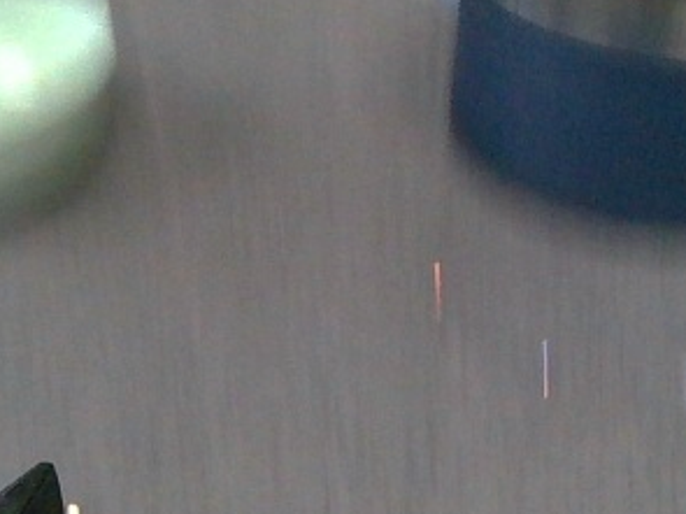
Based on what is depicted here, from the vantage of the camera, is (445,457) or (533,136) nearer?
(445,457)

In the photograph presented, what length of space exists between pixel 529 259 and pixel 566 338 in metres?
0.039

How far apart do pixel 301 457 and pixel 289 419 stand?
14mm

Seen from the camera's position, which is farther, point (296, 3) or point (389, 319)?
point (296, 3)

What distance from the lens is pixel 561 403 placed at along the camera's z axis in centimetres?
27.3

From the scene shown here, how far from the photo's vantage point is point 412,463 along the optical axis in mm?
256

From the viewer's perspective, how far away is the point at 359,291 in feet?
1.017

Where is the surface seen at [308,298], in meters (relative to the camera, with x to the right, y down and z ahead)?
(-0.011, 0.014, 0.307)

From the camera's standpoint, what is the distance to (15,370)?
0.281 meters

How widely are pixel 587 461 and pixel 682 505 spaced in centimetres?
2.7

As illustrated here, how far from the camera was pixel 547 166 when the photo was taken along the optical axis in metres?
0.355

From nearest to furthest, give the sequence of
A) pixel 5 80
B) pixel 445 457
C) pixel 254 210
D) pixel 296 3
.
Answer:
pixel 445 457 → pixel 254 210 → pixel 5 80 → pixel 296 3

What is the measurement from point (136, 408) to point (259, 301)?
57 millimetres

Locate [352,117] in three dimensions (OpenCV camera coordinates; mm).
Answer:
(4, -58, 390)

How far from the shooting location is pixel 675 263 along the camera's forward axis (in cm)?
32.1

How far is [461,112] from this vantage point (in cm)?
38.8

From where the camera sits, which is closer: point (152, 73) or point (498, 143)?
point (498, 143)

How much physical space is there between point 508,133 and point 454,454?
0.150 meters

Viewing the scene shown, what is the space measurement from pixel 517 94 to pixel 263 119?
0.107 meters

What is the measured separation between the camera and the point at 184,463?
25.5 centimetres

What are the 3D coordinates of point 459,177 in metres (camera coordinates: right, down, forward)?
(0.045, -0.030, 0.357)

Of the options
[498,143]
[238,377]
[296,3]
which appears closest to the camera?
[238,377]

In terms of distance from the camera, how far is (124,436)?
0.263 m
